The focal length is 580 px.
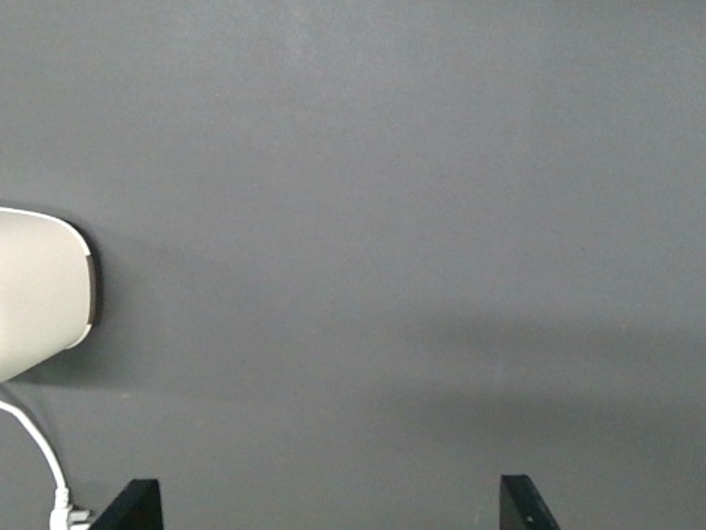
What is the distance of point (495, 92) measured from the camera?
50.8 cm

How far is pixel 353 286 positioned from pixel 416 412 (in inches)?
5.58

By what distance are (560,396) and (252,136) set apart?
1.251ft

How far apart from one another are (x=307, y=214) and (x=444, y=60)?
0.183m

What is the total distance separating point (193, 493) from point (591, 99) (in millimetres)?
555

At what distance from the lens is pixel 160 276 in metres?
0.575

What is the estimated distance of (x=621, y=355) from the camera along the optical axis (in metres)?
0.537

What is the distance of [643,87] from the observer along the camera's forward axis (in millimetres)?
494

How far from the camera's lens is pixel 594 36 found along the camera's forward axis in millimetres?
491

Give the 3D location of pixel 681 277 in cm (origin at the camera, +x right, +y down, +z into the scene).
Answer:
(30.0, 1.2, 51.8)

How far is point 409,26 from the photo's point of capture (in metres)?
0.507

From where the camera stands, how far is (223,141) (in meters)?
0.544

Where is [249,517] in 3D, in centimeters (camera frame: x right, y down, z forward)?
(-11.2, 27.3, 61.5)

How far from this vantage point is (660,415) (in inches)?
21.37

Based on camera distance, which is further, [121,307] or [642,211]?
[121,307]

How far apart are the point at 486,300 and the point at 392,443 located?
0.576ft

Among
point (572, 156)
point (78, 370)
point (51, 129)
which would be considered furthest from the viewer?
point (78, 370)

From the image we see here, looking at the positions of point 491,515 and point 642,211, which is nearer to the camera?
point 642,211

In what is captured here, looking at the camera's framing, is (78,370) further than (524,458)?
Yes

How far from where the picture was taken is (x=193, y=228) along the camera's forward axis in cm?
56.3

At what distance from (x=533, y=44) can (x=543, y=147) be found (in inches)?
3.42

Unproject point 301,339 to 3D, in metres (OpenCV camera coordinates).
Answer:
(-0.050, 0.073, 0.571)

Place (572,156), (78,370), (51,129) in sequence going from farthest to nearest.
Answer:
(78,370), (51,129), (572,156)
